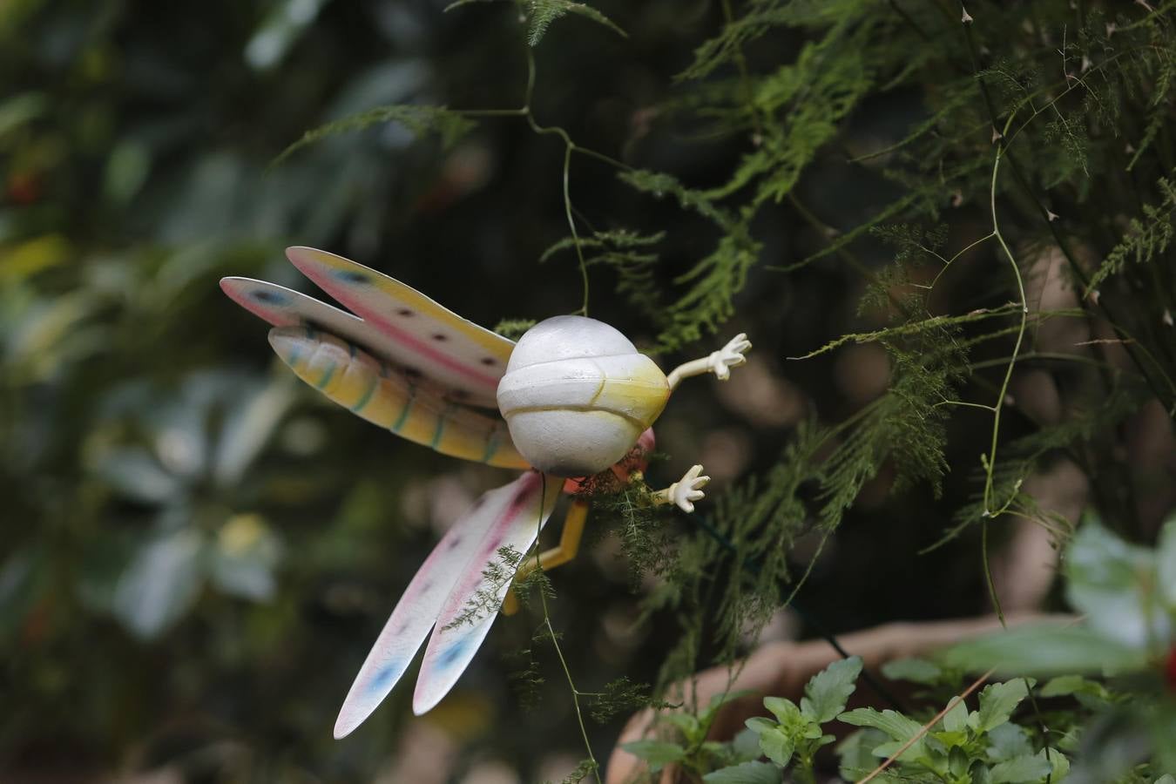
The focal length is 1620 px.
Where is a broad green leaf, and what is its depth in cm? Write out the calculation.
Position in the image: (1045, 652)
Edge pixels: (947, 652), (1145, 653)
Size in pixels = sqrt((1145 - 947)^2 + (653 - 652)^2) = 198 px
Actual size ≈ 7.0 cm
Distance from the camera = focal length * actual size / size in pixels = 1620 * 7.0 / 198 = 57.3 cm
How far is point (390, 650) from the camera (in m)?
0.824
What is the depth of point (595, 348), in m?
0.805
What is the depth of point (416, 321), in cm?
84.3
